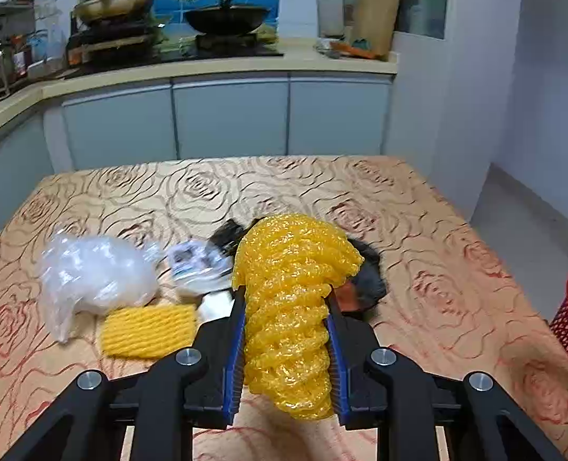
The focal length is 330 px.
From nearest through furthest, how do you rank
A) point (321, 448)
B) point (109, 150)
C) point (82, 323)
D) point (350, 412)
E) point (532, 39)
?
point (350, 412)
point (321, 448)
point (82, 323)
point (109, 150)
point (532, 39)

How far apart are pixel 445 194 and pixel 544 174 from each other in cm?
135.2

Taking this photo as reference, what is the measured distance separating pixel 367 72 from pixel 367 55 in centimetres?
8.7

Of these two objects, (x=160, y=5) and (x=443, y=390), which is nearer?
(x=443, y=390)

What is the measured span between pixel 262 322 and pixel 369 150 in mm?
1162

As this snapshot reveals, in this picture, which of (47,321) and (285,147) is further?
(285,147)

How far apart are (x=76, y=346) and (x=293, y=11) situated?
1.53 meters

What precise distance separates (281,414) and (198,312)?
4.25 inches

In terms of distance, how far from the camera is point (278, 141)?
104.7cm

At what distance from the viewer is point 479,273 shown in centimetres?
31.1

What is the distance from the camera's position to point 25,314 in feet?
0.78

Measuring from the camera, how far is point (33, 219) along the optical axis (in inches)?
14.17

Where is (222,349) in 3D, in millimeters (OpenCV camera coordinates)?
(-16, 32, 82)

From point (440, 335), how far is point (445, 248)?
0.13 metres

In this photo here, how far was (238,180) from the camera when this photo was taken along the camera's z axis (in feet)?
1.50

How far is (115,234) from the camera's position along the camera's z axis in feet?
1.14

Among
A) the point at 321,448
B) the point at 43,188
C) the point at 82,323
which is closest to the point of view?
the point at 321,448

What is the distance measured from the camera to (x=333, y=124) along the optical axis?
1.06 meters

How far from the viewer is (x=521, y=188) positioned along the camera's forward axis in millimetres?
1848

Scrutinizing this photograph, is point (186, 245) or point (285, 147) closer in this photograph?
point (186, 245)

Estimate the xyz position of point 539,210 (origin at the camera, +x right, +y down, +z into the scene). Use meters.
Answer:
(1.736, -0.116, 1.708)

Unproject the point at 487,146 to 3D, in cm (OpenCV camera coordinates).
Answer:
(71.0, -28.5, 94.6)

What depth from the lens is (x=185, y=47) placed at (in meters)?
1.10
